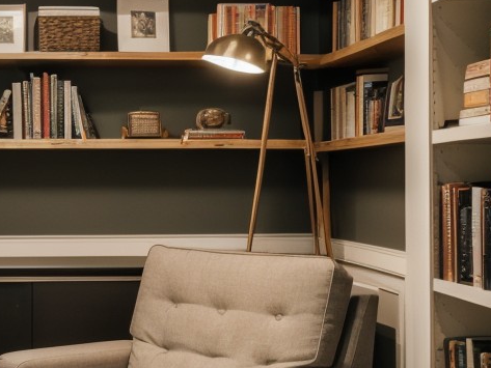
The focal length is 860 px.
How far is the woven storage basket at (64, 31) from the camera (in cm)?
334.0
